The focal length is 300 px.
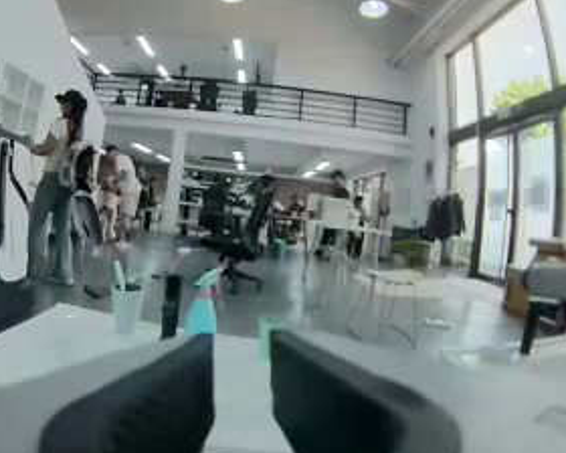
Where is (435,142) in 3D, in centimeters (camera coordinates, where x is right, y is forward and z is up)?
(291.1, 546.5, 149.8)

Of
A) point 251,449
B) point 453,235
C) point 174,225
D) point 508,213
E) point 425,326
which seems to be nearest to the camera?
point 251,449

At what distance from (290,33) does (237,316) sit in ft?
19.806

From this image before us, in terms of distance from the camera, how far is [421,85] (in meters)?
5.846

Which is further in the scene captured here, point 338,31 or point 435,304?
point 338,31

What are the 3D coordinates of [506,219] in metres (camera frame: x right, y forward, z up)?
(3.171, 3.996, 0.019)

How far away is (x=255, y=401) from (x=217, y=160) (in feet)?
20.806

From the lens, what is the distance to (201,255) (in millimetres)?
3999

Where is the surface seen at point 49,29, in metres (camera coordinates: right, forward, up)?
(-2.503, 2.285, 2.130)

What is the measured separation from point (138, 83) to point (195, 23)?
1.870 meters

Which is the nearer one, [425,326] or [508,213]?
[425,326]

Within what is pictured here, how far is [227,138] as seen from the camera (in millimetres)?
5993

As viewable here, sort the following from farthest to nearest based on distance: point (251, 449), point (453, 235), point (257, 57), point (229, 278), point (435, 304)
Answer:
point (257, 57)
point (453, 235)
point (435, 304)
point (229, 278)
point (251, 449)

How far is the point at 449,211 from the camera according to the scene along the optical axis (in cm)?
472.3

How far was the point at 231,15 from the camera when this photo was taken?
219.49 inches

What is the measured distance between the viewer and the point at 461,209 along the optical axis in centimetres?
472.1

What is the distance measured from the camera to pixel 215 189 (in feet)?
16.425

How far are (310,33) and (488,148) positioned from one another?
4195mm

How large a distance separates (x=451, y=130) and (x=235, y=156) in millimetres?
4442

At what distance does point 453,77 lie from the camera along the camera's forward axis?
520.9cm

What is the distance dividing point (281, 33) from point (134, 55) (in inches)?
160.06

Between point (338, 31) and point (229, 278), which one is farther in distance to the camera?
point (338, 31)

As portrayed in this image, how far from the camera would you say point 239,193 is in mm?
5805
